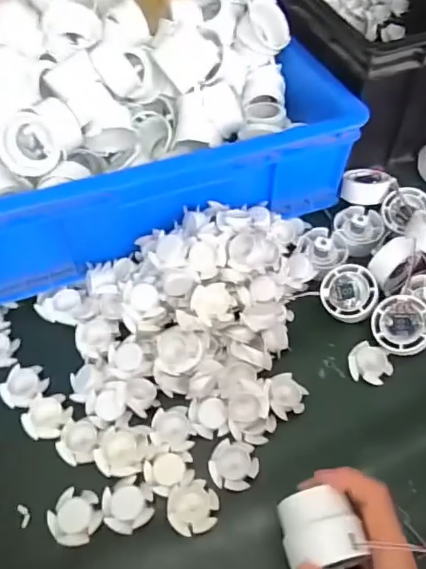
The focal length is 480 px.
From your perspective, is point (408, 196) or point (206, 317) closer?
point (206, 317)

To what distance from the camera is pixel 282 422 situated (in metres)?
0.418

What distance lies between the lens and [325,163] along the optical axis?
51.6cm

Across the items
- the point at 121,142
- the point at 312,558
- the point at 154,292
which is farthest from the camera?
the point at 121,142

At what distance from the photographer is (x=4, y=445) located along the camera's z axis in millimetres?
421

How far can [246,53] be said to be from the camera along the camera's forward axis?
1.783 ft

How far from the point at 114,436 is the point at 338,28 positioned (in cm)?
45.7

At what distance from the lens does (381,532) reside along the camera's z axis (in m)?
0.297

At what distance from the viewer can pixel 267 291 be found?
473 millimetres

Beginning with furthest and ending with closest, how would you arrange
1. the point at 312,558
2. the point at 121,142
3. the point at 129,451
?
the point at 121,142 → the point at 129,451 → the point at 312,558

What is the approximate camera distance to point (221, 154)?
46.0 centimetres

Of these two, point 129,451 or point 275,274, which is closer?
point 129,451

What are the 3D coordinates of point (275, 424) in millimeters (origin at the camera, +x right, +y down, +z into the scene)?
(55, 124, 414)

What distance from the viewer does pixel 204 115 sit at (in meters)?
0.488

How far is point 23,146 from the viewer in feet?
1.596

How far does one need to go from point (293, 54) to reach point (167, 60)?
0.158 m

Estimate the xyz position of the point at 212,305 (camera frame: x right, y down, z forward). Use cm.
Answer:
(0.0, 2.0, 44.0)

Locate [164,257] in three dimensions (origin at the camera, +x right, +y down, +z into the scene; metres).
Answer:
(-0.044, -0.023, 0.442)

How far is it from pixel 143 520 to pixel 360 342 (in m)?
0.250

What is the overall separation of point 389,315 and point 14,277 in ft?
1.188

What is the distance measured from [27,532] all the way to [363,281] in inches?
14.44

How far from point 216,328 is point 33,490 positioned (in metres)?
0.211

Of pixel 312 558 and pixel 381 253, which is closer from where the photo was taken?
pixel 312 558
